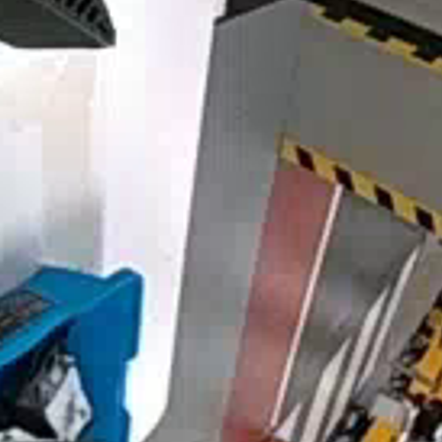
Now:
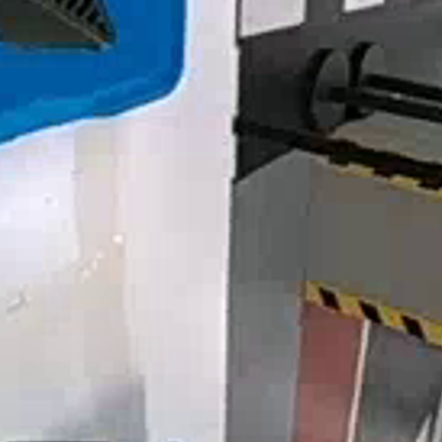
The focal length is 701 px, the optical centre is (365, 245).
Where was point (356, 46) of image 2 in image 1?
out of view
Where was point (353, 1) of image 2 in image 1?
out of view
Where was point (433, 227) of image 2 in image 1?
[421, 101]
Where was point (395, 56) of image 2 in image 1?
out of view
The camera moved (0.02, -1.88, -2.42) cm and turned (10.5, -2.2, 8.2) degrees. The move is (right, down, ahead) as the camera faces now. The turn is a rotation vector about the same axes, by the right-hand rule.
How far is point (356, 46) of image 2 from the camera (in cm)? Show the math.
Same point in image 1: out of view, so can't triangulate
Depth by eye ≈ 283.8 cm
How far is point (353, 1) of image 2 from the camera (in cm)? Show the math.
Same point in image 1: out of view, so can't triangulate
Depth by eye ≈ 269.4 cm
